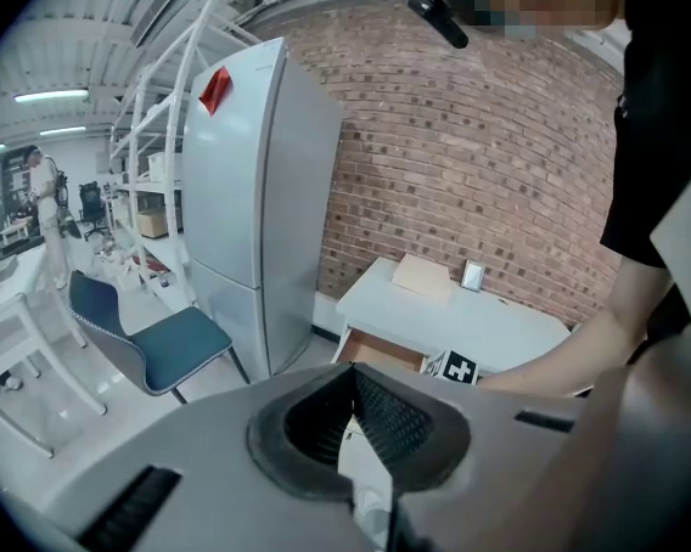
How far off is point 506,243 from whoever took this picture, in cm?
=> 76.5 centimetres
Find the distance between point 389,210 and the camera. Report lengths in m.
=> 0.939 metres
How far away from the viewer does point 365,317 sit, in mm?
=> 533 millimetres
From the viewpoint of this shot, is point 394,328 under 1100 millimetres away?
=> Yes
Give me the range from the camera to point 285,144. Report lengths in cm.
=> 53.0 centimetres
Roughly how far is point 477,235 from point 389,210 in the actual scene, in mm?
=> 480 millimetres
